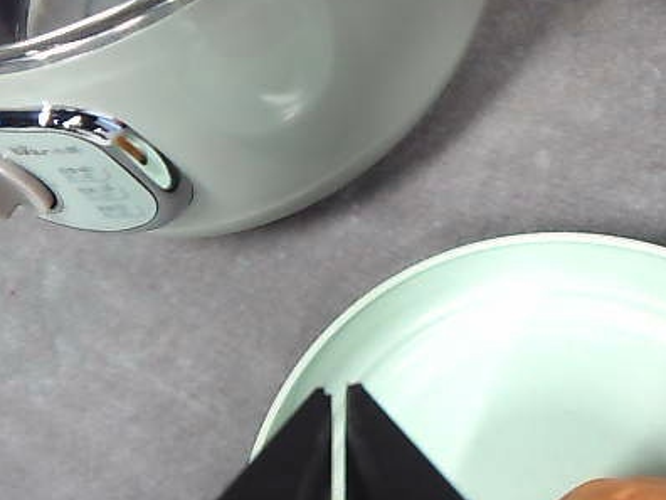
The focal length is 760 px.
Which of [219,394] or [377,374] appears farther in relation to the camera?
[219,394]

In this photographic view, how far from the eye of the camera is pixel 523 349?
0.268m

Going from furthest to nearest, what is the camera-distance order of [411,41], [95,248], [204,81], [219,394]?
[95,248]
[219,394]
[411,41]
[204,81]

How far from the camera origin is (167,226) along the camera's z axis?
290mm

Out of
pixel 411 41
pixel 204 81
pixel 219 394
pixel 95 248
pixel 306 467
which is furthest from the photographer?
pixel 95 248

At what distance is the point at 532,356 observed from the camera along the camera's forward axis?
267 mm

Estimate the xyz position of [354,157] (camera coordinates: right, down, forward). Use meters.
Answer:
(0.008, -0.035, 0.283)

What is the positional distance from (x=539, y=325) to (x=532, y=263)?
23 millimetres

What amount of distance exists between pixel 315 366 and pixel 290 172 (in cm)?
7.0

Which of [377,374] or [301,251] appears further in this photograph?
[301,251]

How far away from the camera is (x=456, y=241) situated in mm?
298

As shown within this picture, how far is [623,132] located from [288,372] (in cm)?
16.0

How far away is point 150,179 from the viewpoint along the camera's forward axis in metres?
0.256

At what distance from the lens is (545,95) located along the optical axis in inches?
12.21

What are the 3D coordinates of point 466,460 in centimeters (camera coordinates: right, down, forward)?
(4.6, 7.2, 26.2)

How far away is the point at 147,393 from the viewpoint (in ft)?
1.035

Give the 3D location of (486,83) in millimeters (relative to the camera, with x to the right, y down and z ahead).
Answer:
(65, -71, 322)

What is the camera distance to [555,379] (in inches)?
10.30

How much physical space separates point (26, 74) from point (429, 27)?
0.437 ft

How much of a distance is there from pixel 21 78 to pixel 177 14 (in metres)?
0.051

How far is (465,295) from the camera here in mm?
273

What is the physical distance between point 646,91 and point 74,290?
0.850ft

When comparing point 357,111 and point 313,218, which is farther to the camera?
point 313,218
